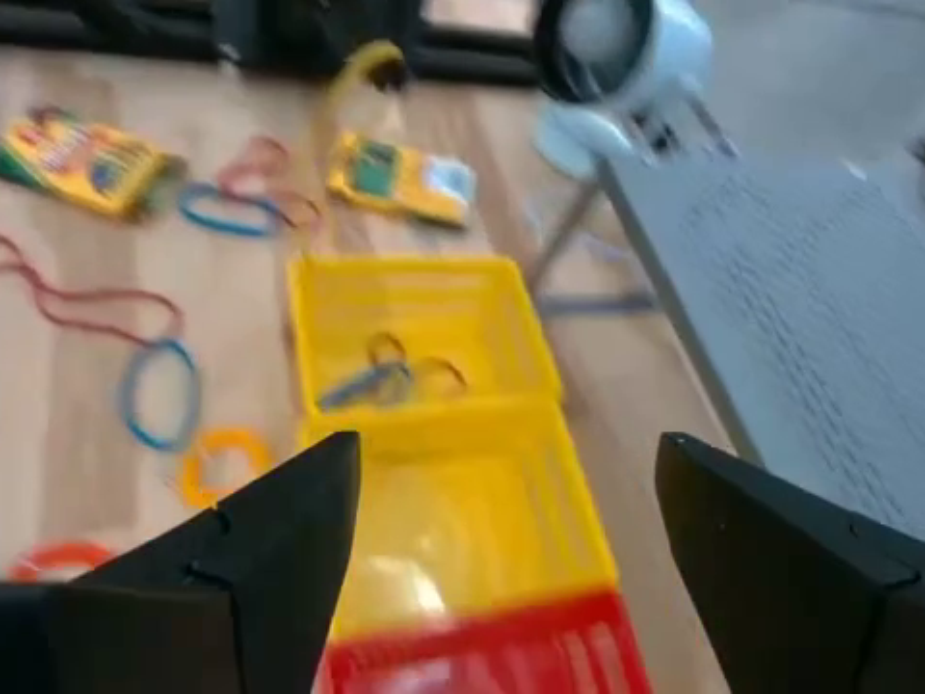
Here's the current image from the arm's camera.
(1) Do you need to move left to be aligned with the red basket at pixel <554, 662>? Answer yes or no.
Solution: no
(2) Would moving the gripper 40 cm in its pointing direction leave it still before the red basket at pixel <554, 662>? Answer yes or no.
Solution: no
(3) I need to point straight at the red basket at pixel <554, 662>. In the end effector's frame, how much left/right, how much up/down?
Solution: The in-plane displacement from the gripper axis to the red basket at pixel <554, 662> amounts to 4.7 cm to the right and 22.8 cm down.
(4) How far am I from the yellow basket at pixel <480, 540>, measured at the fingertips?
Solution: 28.3 cm away.
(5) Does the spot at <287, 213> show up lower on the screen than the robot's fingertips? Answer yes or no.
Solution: No.
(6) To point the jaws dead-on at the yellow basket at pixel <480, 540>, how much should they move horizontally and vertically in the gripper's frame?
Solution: It's 0.8 cm to the right and 18.3 cm down.
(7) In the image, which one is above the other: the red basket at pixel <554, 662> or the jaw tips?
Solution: The jaw tips appear above the red basket at pixel <554, 662> in the image.
